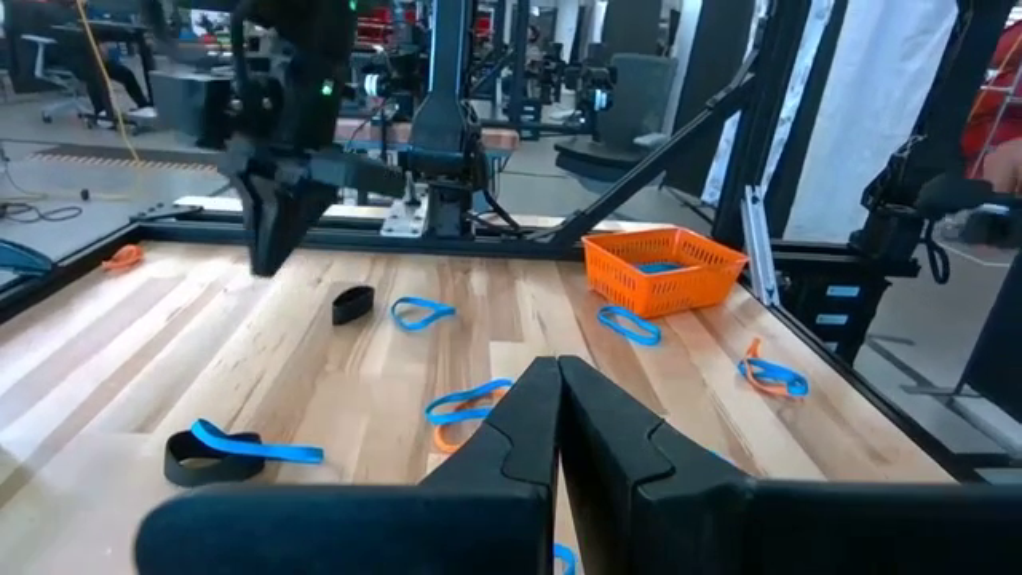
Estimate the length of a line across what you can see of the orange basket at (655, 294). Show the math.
True size ≈ 16.7 cm
Opposite edges: (587, 279), (743, 266)
Apparent size = √((743 − 587)² + (279 − 266)²) = 157 px
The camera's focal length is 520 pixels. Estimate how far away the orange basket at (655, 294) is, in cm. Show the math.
Depth = focal length × true size ÷ apparent size = 520 × 16.7 ÷ 157 = 55.3 cm
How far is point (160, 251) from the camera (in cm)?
58.2
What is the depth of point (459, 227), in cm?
64.3
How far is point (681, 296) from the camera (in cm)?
53.2
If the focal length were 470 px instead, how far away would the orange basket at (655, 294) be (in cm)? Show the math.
Depth = focal length × true size ÷ apparent size = 470 × 16.7 ÷ 157 = 50.0 cm
